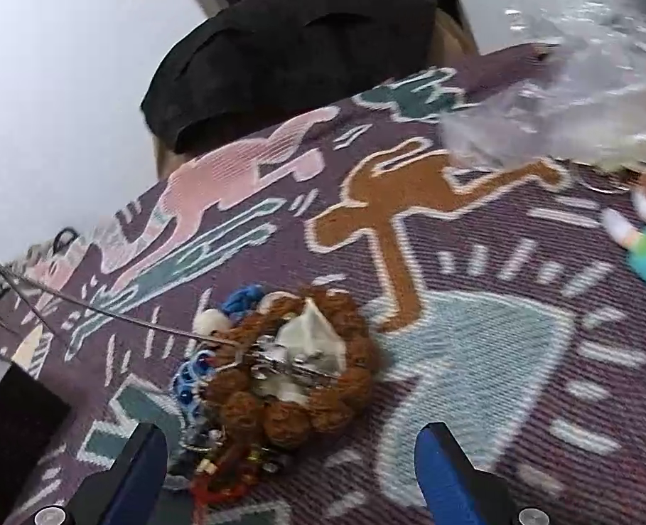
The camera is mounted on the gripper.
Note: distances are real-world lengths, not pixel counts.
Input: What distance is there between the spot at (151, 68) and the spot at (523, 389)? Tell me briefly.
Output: Estimated: 1721 mm.
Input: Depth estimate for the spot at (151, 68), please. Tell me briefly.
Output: 1488 mm or so.
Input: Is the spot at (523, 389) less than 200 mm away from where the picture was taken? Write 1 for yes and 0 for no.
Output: 1
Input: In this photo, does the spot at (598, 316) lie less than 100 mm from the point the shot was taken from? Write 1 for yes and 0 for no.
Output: 0
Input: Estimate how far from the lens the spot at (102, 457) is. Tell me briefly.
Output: Approximately 225 mm.
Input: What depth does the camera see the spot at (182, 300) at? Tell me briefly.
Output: Roughly 318 mm.
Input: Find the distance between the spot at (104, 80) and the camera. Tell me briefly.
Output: Around 1472 mm.
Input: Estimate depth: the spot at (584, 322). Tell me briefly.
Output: Estimated at 165 mm.
